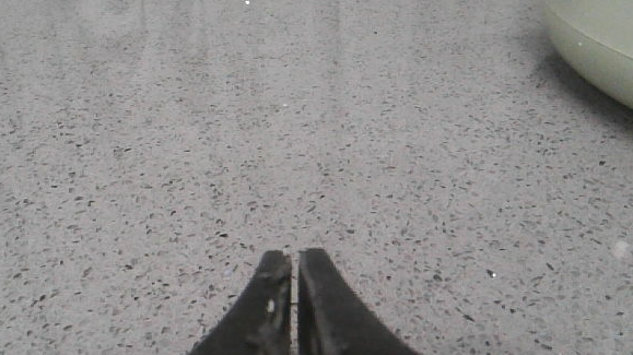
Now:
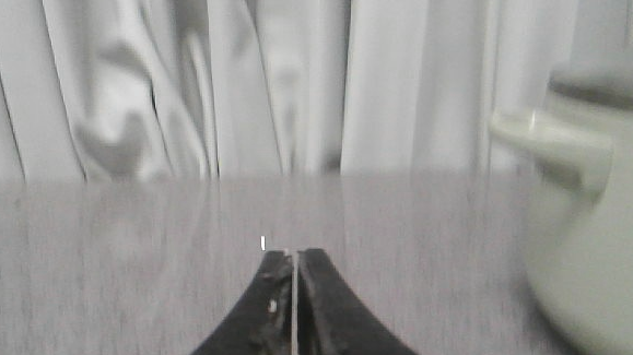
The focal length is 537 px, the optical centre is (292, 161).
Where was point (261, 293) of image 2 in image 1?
on the gripper
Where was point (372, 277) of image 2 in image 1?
[368, 32]
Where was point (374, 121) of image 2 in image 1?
out of view
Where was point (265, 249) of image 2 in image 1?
[250, 7]
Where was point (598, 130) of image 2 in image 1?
out of view
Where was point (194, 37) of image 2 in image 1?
out of view
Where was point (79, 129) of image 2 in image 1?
out of view
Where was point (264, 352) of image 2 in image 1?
on the gripper
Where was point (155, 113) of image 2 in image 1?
out of view
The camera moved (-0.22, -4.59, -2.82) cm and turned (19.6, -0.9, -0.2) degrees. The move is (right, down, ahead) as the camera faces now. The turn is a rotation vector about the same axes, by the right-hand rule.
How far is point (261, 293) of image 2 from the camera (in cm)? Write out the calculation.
Same point in image 1: it moves with the camera, so can't triangulate
Depth by eye: about 9.7 cm
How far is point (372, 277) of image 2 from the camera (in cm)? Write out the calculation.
Same point in image 1: (368, 32)
Lens distortion: small
Without the rotation = (368, 32) rotated by (-19.6, 0.9, 0.2) degrees = (375, 219)
Parallax in y = 219 - 277 = -58 px
Pixels from centre = 219 - 161 = 58 px
Depth = (focal length * move down - pixels from centre * move ahead) / parallax = (537 * (-4.59) - 58 * (-2.82)) / (-58) = (-2464.83 - (-163.56)) / (-58) = -2301.27 / (-58) = 39.7 cm
